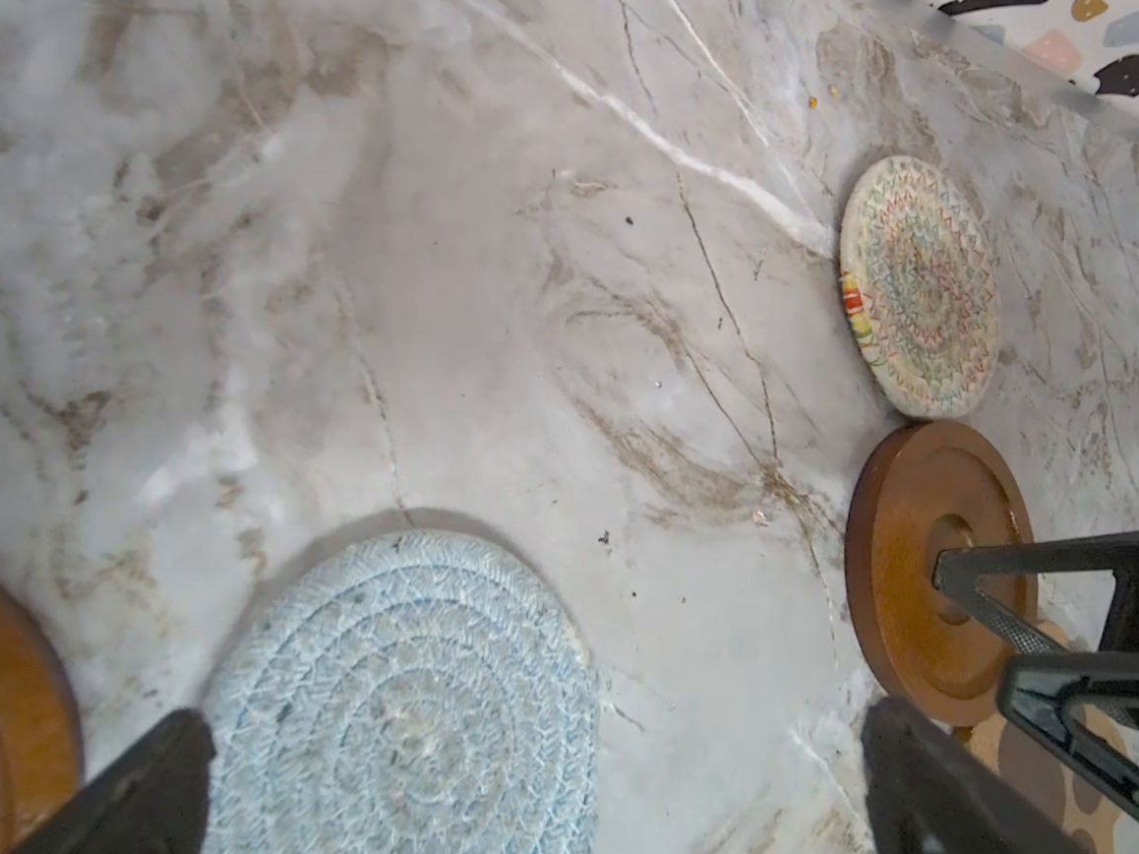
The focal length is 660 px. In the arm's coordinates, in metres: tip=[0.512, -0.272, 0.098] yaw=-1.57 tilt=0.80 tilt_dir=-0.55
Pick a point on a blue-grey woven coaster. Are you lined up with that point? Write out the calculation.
Blue-grey woven coaster: at (402, 698)
Spot straight below the gripper: (375, 657)
Error right in the picture ≈ 0.007 m
Error up in the picture ≈ -0.010 m
Picture right, in the arm's axes = (cos(yaw), sin(yaw)) = (cos(-1.57), sin(-1.57)) = (0.001, -1.000)
Picture up, in the arm's axes = (-sin(yaw), cos(yaw)) = (1.000, 0.001)
Move = error right × picture right + error up × picture up = 0.007 × (0.001, -1.000) + (-0.010) × (1.000, 0.001) = (-0.010, -0.007) m
Goal = tip + move = (0.512, -0.272) + (-0.010, -0.007) = (0.502, -0.279) m
Distance to move = √((-0.010)² + (-0.007)²) = 0.012 m
Lined up (within 0.02 m)? 0.012 < 0.02, so yes
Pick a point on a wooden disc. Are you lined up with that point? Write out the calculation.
Wooden disc: at (933, 497)
Spot straight below the gripper: (375, 657)
Error right in the picture ≈ 0.221 m
Error up in the picture ≈ 0.036 m
Picture right, in the arm's axes = (cos(yaw), sin(yaw)) = (cos(-1.57), sin(-1.57)) = (0.001, -1.000)
Picture up, in the arm's axes = (-sin(yaw), cos(yaw)) = (1.000, 0.001)
Move = error right × picture right + error up × picture up = 0.221 × (0.001, -1.000) + 0.036 × (1.000, 0.001) = (0.036, -0.221) m
Goal = tip + move = (0.512, -0.272) + (0.036, -0.221) = (0.548, -0.493) m
Distance to move = √(0.036² + (-0.221)²) = 0.224 m
Lined up (within 0.02 m)? 0.224 ≥ 0.02, so no
